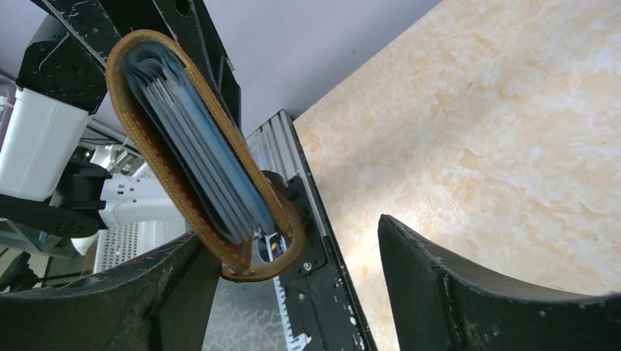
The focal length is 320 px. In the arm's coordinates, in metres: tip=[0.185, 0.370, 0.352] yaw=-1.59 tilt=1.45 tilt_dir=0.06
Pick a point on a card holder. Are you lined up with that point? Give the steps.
Card holder: at (167, 131)
Spot straight below the gripper: (302, 221)
Gap right in the image: about 0.005 m, ignoring height (the point only appears left of the landing spot because of the viewpoint)
Gap up in the image: about -0.001 m
Image right, in the arm's axes = (cos(yaw), sin(yaw)) = (cos(-1.59), sin(-1.59)) = (-0.019, -1.000)
Image up, in the arm's axes = (-sin(yaw), cos(yaw)) = (1.000, -0.019)
Move = gap right * image right + gap up * image up = 0.005 * (-0.019, -1.000) + (-0.001) * (1.000, -0.019) = (-0.001, -0.005) m
New position = tip + move = (0.185, 0.370) + (-0.001, -0.005) = (0.184, 0.365) m
Distance to move = sqrt((-0.001)^2 + (-0.005)^2) = 0.005 m
Lined up (within 0.02 m)? 0.005 < 0.02, so yes
